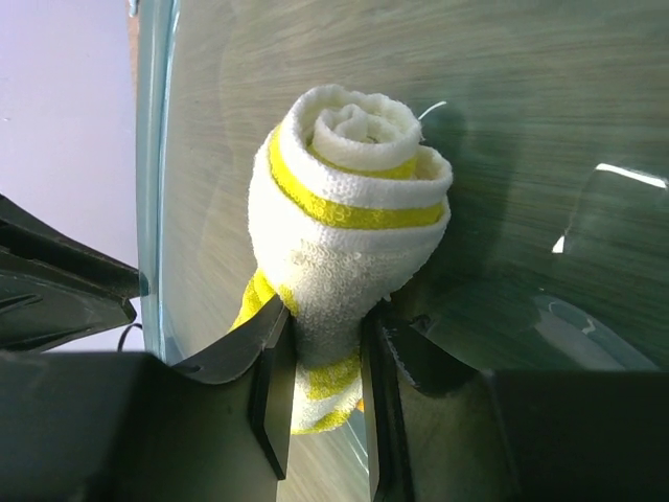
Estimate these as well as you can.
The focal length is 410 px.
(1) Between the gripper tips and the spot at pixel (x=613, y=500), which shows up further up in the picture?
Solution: the gripper tips
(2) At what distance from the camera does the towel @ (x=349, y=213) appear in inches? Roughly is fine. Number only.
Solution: 4
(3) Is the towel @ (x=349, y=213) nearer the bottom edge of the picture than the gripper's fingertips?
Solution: no
